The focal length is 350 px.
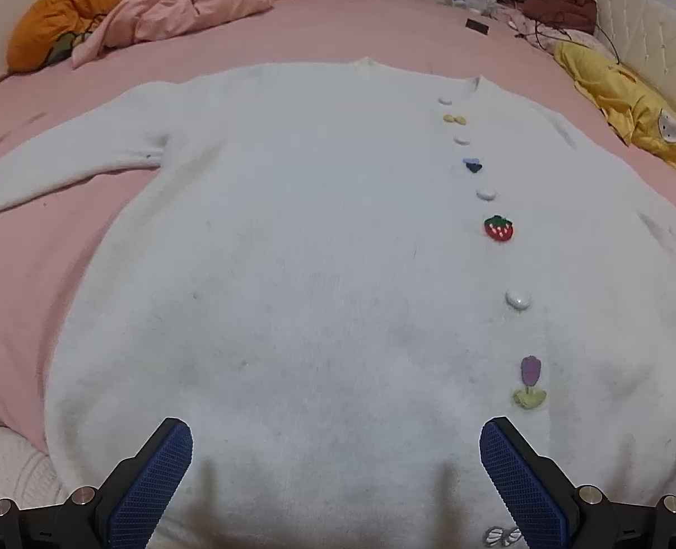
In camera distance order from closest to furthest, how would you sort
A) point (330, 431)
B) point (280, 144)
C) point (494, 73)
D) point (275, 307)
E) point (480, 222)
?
1. point (330, 431)
2. point (275, 307)
3. point (480, 222)
4. point (280, 144)
5. point (494, 73)

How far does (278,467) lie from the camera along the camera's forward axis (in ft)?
0.414

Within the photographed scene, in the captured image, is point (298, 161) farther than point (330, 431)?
Yes

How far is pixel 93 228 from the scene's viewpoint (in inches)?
7.83

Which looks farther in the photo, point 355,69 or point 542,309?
point 355,69

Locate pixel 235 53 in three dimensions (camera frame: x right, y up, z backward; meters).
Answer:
(-0.150, 0.341, -0.432)

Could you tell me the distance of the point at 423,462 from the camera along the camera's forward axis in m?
0.130

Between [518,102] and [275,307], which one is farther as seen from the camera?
[518,102]

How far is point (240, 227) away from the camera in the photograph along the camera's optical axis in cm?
19.7

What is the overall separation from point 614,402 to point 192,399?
231 mm

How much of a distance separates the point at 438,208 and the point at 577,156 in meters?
0.247

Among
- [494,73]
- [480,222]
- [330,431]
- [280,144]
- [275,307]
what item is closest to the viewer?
[330,431]

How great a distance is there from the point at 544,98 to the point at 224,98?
1.688 feet

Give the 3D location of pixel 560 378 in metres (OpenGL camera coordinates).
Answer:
(0.119, -0.051, -0.151)

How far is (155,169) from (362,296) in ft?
0.638

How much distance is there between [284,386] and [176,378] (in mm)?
52

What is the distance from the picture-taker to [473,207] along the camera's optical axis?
22.5cm

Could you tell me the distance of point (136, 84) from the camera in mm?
365

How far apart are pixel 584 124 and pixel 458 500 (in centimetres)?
61.7

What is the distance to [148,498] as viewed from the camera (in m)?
0.065

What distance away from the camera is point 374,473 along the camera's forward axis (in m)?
0.127

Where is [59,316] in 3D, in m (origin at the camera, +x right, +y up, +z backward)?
(-0.165, -0.018, -0.156)

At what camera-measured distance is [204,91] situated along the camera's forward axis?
31.2cm
